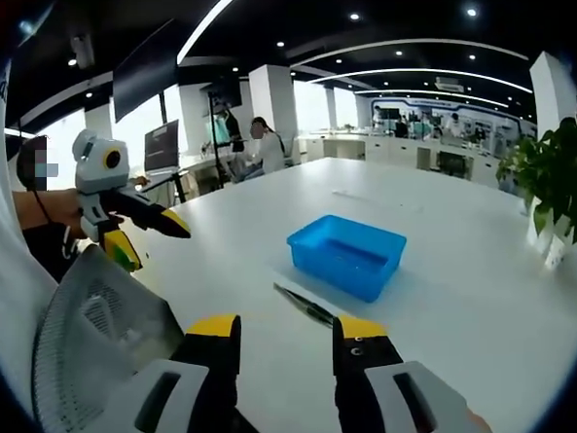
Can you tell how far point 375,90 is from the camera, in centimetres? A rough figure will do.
approximately 481 cm

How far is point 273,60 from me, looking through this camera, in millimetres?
approximately 3460 mm

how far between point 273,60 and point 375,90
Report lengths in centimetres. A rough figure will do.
approximately 315 cm

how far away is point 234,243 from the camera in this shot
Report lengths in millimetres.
approximately 438 mm

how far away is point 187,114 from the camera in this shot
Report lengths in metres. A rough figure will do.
approximately 3.49 m

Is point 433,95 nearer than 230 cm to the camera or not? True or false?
false

